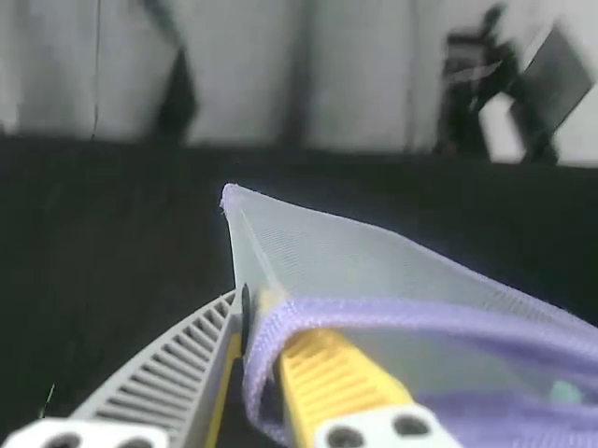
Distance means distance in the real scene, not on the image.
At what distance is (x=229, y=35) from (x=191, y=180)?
0.249 meters

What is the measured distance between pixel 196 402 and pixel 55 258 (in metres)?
0.329

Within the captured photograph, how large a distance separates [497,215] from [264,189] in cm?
21.4

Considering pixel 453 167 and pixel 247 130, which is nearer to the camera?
pixel 453 167

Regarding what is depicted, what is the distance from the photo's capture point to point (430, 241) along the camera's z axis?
1.225ft

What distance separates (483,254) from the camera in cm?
36.8

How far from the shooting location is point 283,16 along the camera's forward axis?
1.792 feet

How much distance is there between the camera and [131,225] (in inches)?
14.84

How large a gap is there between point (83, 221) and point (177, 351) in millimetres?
324

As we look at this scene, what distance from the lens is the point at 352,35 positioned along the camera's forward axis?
577 millimetres

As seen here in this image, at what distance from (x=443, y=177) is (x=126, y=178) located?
0.301m

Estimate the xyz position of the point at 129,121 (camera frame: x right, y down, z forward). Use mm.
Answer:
(-245, -148, 651)

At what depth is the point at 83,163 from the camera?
41.1 centimetres

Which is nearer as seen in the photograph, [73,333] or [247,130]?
[73,333]

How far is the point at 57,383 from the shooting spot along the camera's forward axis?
0.310 meters

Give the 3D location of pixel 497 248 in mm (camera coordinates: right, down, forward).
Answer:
(181, 26, 370)

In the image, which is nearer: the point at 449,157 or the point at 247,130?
the point at 449,157

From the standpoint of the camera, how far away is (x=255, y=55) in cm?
57.2

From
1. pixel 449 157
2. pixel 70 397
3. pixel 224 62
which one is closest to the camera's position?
pixel 70 397

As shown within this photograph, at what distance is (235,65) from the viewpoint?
0.582 meters

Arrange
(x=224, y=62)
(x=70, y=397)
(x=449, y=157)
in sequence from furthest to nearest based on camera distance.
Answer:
(x=224, y=62) → (x=449, y=157) → (x=70, y=397)

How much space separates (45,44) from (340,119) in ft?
1.382

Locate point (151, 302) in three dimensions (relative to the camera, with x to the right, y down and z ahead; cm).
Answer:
(-11.1, 6.8, 34.2)
